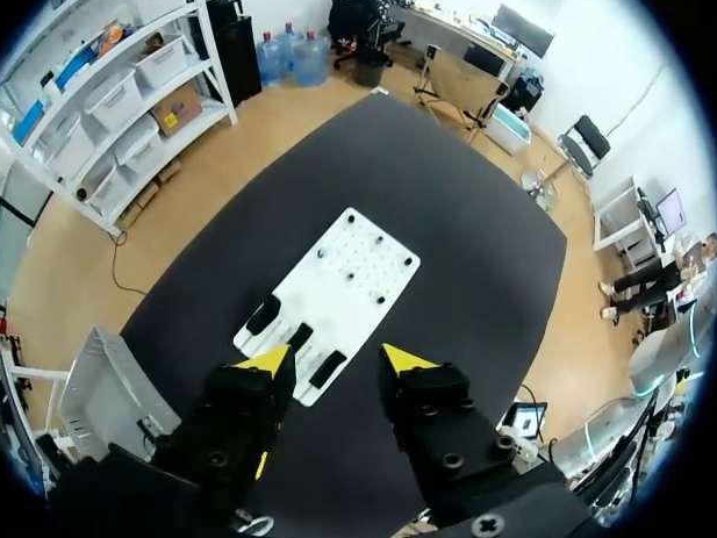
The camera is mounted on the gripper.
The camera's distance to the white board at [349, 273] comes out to 391 millimetres.
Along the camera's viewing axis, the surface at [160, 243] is 1081 millimetres out.
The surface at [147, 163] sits 940 millimetres from the camera.
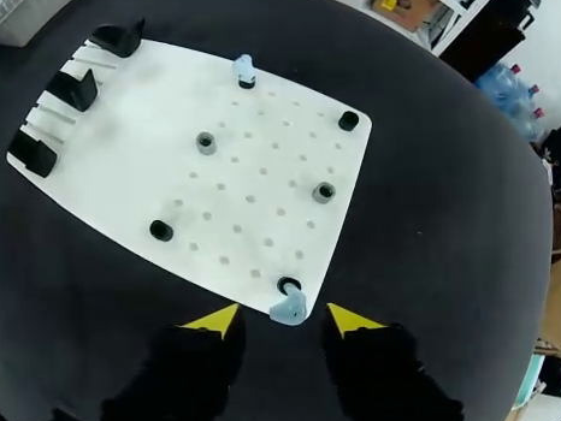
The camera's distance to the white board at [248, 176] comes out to 157 millimetres.
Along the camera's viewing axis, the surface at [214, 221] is 148 millimetres out.
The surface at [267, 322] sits 144 millimetres from the camera.
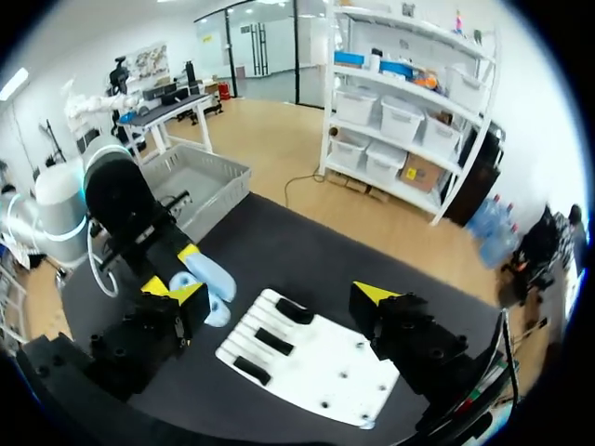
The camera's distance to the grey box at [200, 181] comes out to 559 millimetres.
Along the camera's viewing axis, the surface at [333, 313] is 313 millimetres out.
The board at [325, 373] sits 235 millimetres from the camera.
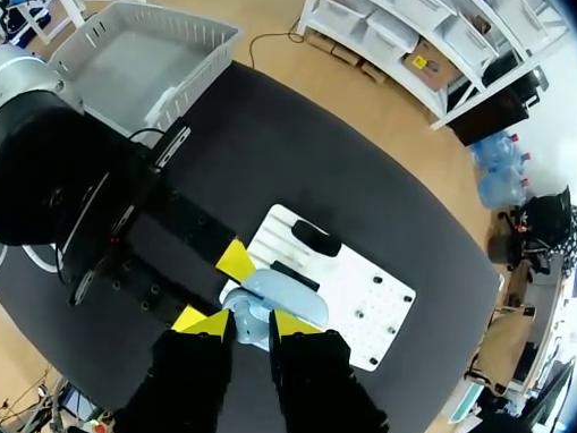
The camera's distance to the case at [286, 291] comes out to 110 millimetres.
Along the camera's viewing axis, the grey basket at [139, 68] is 319 millimetres out.
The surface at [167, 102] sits 245 millimetres from the camera.
